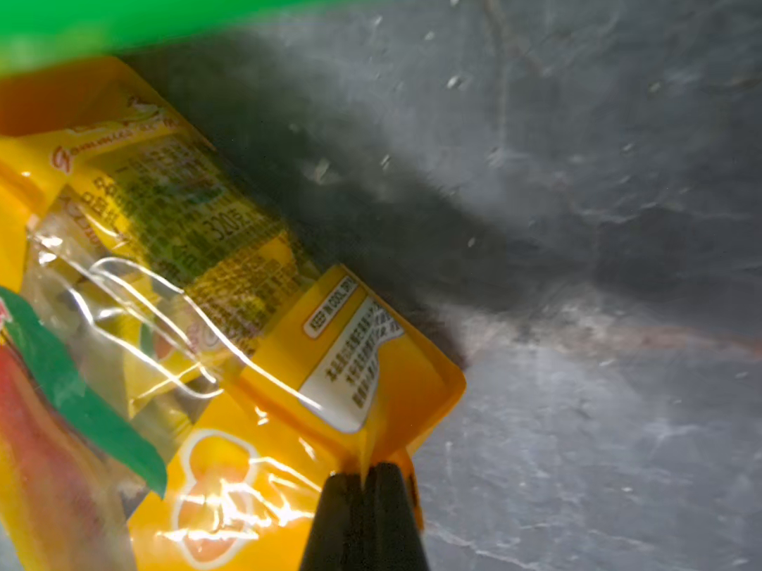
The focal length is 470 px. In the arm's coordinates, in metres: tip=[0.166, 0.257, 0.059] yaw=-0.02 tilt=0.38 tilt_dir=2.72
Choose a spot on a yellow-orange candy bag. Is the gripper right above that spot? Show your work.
Yellow-orange candy bag: at (129, 381)
Spot straight below the gripper: (382, 468)
Gap right in the picture ≈ -0.060 m
Gap up in the picture ≈ 0.013 m
Picture right, in the arm's axes = (cos(yaw), sin(yaw)) = (cos(-0.02), sin(-0.02)) = (1.000, -0.020)
Picture up, in the arm's axes = (-sin(yaw), cos(yaw)) = (0.020, 1.000)
Move = gap right * picture right + gap up * picture up = -0.060 * (1.000, -0.020) + 0.013 * (0.020, 1.000) = (-0.060, 0.014) m
New position = tip + move = (0.166, 0.257) + (-0.060, 0.014) = (0.106, 0.271) m
Length of the move = sqrt((-0.060)^2 + 0.014^2) = 0.062 m
Lined up (within 0.02 m)? 0.062 >= 0.02, so no
